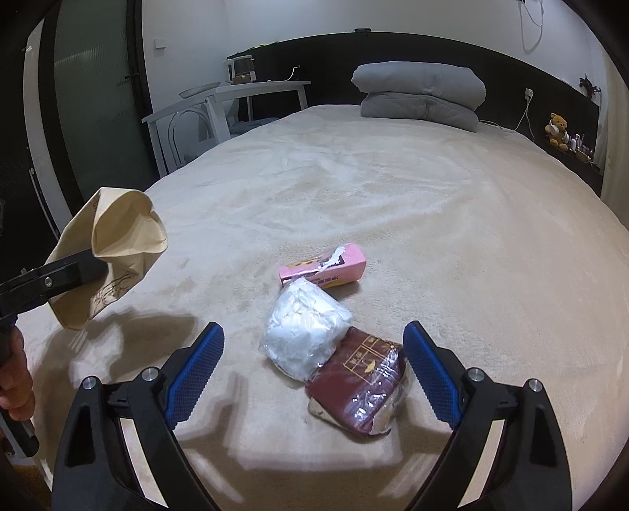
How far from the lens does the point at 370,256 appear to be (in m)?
0.212

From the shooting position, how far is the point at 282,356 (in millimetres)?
131

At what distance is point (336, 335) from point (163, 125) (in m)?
1.473

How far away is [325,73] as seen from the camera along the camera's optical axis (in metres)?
1.313

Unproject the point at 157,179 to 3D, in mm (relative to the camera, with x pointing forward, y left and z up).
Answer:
(1223, 959, 505)

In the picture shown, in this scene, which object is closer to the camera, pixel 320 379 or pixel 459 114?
pixel 320 379

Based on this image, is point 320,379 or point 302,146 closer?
point 320,379

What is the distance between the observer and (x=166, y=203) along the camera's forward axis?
381 mm

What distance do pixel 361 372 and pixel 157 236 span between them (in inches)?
5.59

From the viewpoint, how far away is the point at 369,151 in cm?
48.6

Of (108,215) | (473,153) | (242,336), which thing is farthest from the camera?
(473,153)

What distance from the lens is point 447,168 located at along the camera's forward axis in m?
0.382

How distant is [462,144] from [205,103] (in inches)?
37.72

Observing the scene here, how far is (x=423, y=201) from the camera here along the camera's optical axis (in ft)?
0.906

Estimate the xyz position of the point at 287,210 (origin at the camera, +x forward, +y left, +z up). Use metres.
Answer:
(0.289, 0.028, 0.061)

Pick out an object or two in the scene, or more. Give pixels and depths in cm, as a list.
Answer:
- folded grey duvet (420, 99): 88.3 cm
- dark red foil-wrapped packet (357, 388): 11.4 cm
- pink carton (322, 269): 16.2 cm
- wide bed (432, 221): 23.9 cm

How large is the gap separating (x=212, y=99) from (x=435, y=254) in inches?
39.48

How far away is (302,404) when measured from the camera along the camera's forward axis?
0.127 metres
